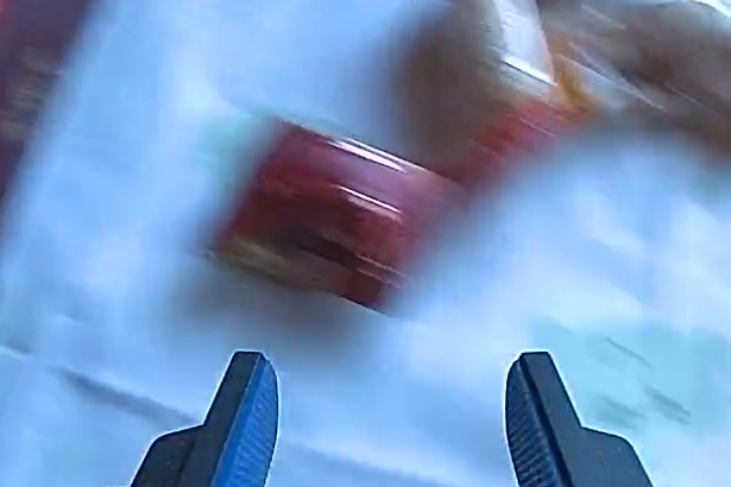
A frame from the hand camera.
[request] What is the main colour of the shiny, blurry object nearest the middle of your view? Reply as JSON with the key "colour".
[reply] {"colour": "red"}
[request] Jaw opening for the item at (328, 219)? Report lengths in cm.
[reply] ~5.0 cm
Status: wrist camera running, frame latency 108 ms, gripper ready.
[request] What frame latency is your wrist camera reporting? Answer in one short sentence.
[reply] The wrist camera is reporting a frame latency of 108 ms.
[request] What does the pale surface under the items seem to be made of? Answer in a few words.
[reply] Probably fabric, like a cloth or sheet
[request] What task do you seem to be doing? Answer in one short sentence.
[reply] I seem to be moving my open gripper over some items on a pale surface, perhaps to pick one up.
